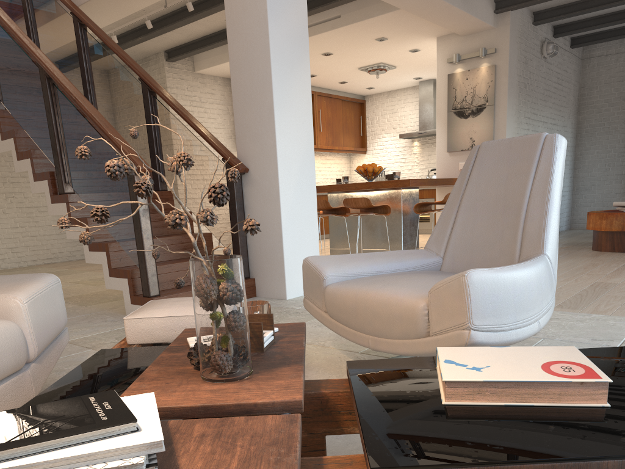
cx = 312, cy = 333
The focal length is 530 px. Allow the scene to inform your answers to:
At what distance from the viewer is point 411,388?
4.01 feet

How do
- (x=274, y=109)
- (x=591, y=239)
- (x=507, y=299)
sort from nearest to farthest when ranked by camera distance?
(x=507, y=299), (x=274, y=109), (x=591, y=239)

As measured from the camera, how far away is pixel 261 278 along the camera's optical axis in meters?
4.43

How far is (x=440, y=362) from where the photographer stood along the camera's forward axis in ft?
4.00

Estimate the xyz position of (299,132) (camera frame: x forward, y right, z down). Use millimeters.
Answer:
(4189, -98, -1586)

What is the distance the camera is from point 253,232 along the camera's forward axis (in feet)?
3.42

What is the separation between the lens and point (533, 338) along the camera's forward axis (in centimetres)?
283

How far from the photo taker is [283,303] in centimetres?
417

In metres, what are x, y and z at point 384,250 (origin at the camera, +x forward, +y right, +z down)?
(5.86, 0.79, -0.92)

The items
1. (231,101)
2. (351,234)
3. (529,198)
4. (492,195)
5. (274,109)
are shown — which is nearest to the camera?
(529,198)

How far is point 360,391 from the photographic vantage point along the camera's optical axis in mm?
1219

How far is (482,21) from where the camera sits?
6407mm

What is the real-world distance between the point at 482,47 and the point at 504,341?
6516 millimetres

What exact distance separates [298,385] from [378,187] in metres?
4.65

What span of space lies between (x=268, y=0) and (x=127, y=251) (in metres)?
2.05

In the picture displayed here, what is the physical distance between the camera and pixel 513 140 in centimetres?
237

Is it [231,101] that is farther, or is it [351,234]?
[231,101]

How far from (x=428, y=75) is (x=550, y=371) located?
9.78m

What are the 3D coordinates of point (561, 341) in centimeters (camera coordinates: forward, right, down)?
(275, 128, 4)

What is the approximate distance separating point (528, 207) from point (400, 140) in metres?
9.33

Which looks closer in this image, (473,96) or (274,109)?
(274,109)

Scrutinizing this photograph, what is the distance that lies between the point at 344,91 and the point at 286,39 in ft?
23.4

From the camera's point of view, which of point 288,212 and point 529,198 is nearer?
point 529,198
